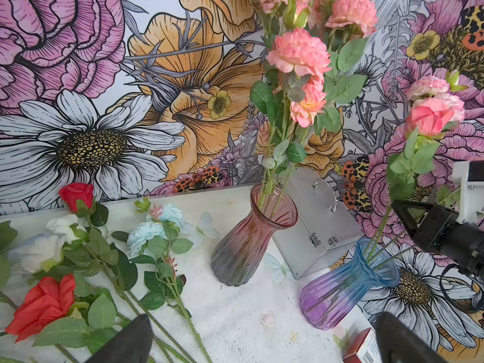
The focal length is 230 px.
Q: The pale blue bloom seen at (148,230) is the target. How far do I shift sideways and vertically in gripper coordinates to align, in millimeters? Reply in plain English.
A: In the gripper's frame, pointing the fingers straight at the pale blue bloom seen at (148,230) calls for a shift of 226 millimeters to the left and 161 millimeters down.
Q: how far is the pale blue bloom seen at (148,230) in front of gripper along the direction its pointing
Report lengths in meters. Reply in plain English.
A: Ignoring sideways offset, the pale blue bloom seen at (148,230) is ahead of the fingertips along the approach axis by 0.301 meters.
